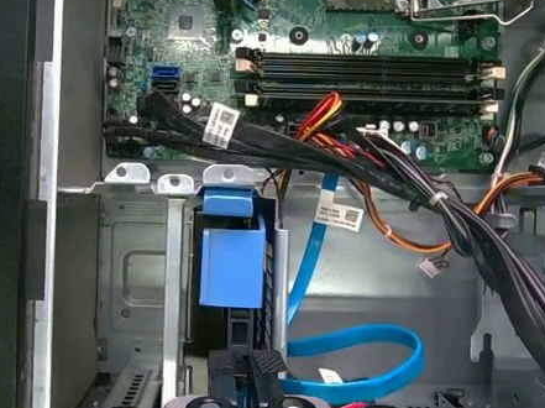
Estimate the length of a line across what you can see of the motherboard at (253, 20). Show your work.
Physical size: about 24.3 cm
Endpoints: (109, 17), (500, 27)
Size in the image = sqrt((500 - 109)^2 + (27 - 17)^2) = 391 px
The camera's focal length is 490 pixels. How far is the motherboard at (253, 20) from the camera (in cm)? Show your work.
Distance from the camera = focal length * physical size / size in the image = 490 * 24.3 / 391 = 30.5 cm
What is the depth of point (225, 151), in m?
0.242
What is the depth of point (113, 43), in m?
0.302
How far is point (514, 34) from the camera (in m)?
0.312
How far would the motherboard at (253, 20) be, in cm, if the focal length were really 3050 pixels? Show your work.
Distance from the camera = focal length * physical size / size in the image = 3050 * 24.3 / 391 = 189.6 cm
